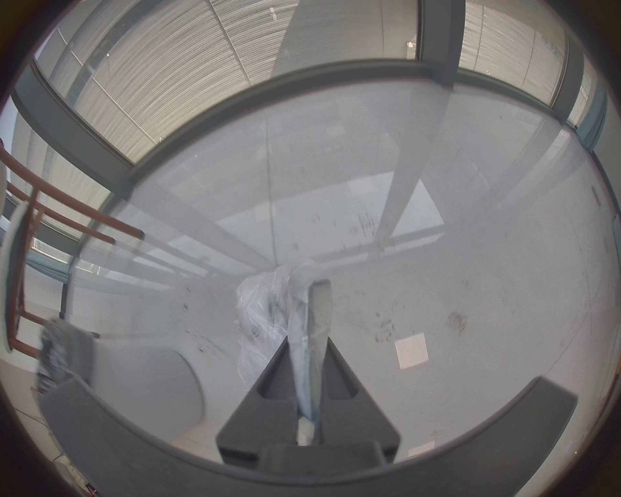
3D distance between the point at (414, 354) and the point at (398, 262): 13.0 cm
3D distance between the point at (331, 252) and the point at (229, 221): 21.6 cm
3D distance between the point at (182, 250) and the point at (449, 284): 51.4 cm
